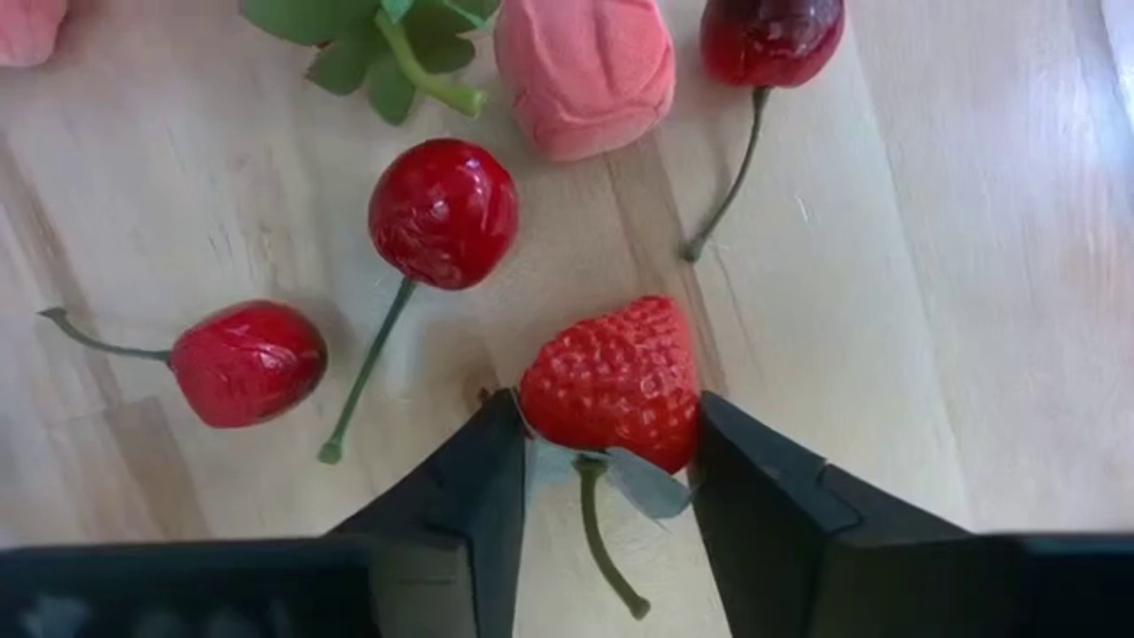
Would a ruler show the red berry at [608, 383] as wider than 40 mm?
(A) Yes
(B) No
(B)
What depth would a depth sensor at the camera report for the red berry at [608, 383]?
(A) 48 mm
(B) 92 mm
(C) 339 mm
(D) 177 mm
(B)
